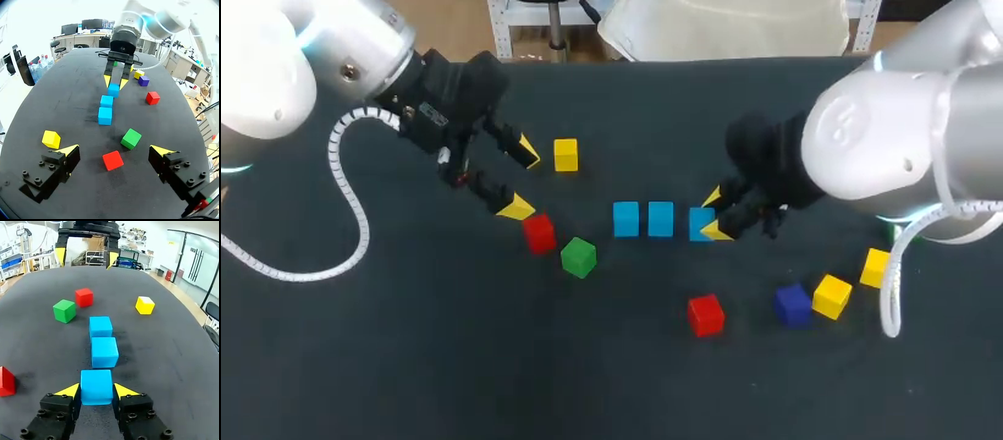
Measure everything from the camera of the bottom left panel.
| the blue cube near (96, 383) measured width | 1.1 in |
